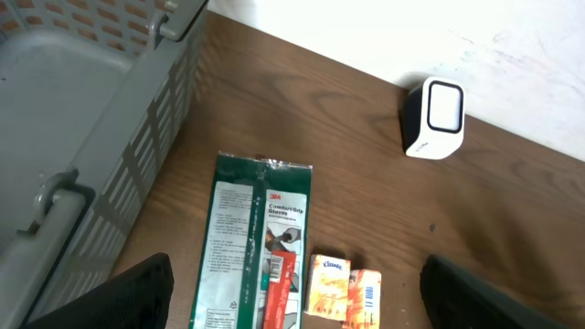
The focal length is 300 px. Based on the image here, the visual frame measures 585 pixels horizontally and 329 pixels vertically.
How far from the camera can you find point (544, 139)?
2.114 feet

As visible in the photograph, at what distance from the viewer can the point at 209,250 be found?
1.224 ft

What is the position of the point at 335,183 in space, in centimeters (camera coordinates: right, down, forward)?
(6.3, 2.8, 47.0)

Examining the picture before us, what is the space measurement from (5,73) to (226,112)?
0.921 ft

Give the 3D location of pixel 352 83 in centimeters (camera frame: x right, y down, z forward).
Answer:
(10.7, -15.3, 55.5)

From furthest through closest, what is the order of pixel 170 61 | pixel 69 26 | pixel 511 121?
pixel 511 121 > pixel 69 26 > pixel 170 61

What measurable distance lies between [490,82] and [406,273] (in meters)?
0.378

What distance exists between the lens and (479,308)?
67mm

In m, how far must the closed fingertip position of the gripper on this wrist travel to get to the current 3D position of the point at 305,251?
0.333

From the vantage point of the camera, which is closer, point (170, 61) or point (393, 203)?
point (170, 61)

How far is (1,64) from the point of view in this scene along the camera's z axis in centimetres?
38.1

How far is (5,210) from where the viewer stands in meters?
0.330

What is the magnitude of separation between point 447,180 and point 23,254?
571 millimetres

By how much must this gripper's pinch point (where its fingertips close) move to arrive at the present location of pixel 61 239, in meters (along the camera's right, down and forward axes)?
(-0.127, 0.007, 0.065)

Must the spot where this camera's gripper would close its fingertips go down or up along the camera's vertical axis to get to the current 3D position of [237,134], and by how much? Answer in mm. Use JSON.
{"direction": "up", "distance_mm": 80}

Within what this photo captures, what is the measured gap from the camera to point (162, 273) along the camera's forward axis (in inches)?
3.58

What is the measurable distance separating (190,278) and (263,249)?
0.095 metres

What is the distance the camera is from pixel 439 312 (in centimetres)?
8.5

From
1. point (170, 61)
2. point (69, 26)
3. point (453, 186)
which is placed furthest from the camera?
point (453, 186)

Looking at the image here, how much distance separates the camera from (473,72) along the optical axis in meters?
0.525

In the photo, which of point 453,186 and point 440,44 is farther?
point 453,186

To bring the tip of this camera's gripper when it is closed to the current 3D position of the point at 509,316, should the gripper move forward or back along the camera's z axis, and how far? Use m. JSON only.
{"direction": "back", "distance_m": 0.036}

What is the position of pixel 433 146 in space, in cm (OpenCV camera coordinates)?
(23.7, -3.2, 50.5)

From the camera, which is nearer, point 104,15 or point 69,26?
point 104,15

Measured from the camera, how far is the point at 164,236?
1.220 ft

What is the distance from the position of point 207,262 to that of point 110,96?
266mm

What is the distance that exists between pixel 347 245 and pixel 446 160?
27.0cm
